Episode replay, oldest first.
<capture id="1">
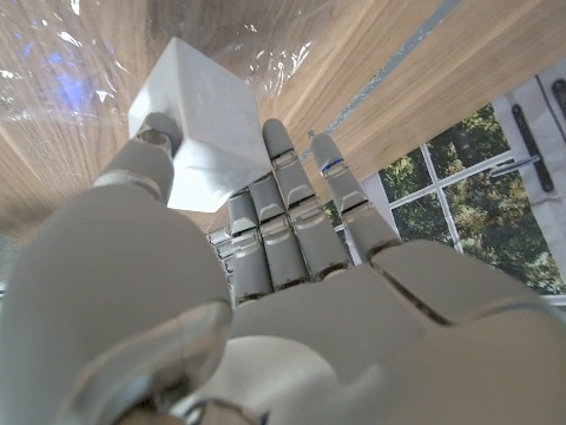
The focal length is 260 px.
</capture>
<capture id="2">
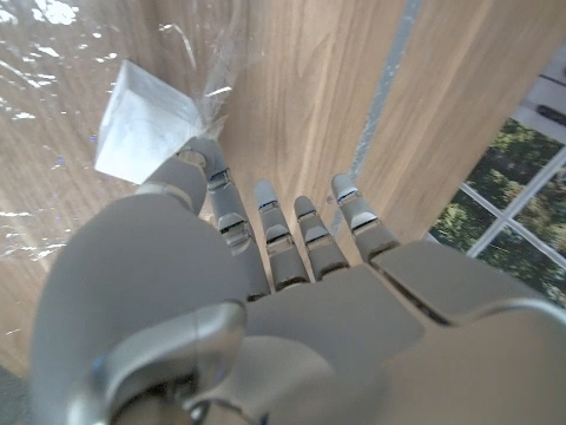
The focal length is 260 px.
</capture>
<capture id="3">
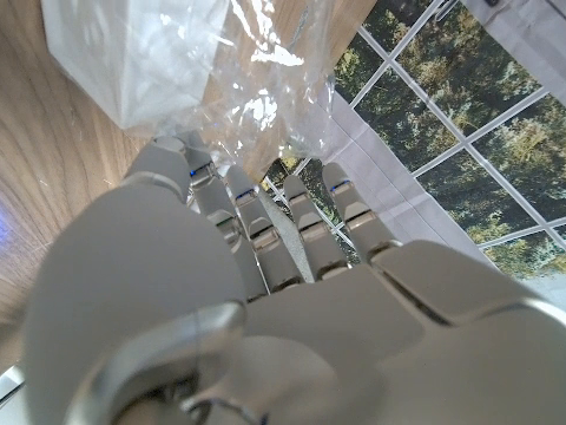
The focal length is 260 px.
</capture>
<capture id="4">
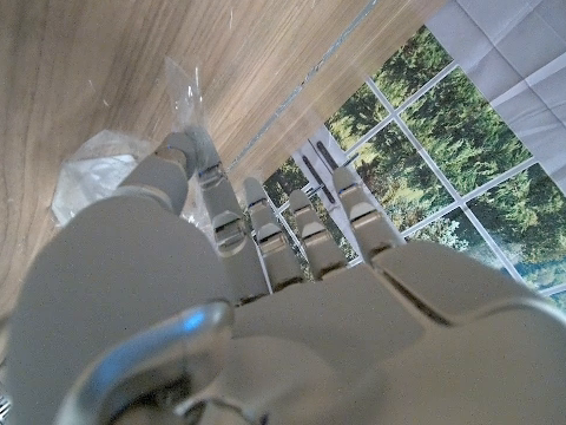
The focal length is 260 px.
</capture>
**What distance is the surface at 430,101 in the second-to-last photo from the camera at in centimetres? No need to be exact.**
about 52 cm

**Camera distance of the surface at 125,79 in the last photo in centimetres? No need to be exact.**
about 15 cm

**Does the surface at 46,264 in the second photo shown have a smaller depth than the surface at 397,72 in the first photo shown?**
yes

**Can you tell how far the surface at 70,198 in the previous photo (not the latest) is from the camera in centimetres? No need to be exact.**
about 20 cm

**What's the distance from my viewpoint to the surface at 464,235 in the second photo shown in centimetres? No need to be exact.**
about 52 cm

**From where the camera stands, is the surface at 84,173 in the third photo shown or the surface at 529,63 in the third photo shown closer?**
the surface at 84,173 in the third photo shown

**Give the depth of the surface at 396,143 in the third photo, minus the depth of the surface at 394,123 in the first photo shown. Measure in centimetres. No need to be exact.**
18 cm

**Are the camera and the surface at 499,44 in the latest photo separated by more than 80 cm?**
no

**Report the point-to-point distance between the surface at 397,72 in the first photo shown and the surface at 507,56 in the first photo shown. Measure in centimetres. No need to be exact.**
about 14 cm

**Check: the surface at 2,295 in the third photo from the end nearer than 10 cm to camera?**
no

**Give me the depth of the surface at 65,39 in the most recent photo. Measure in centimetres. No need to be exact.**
about 11 cm

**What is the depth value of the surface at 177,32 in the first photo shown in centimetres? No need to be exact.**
about 18 cm

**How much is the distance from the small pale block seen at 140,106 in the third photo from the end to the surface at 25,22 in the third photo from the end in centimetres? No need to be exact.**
about 8 cm

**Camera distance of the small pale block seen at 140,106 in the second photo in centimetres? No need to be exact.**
about 15 cm

